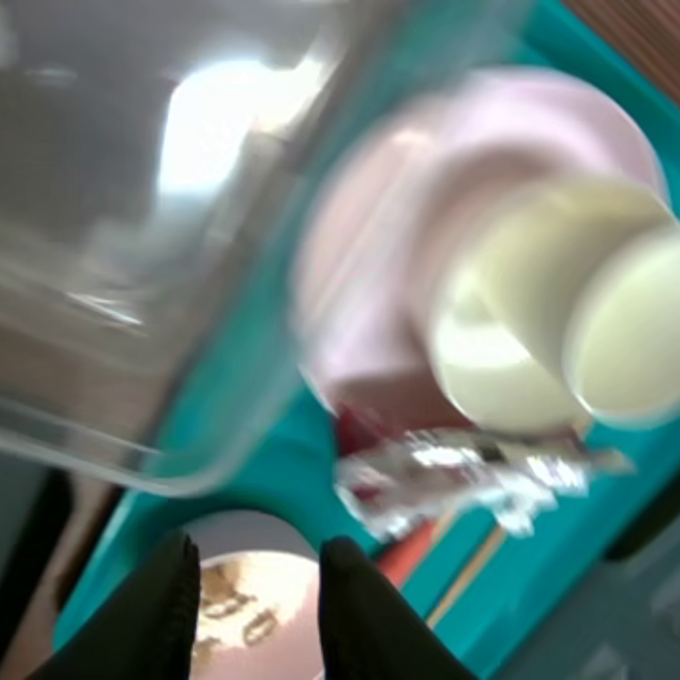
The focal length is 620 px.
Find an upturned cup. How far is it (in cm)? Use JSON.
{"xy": [656, 322], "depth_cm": 21.9}
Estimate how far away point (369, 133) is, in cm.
25.6
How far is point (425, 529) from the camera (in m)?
0.358
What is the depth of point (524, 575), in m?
0.412
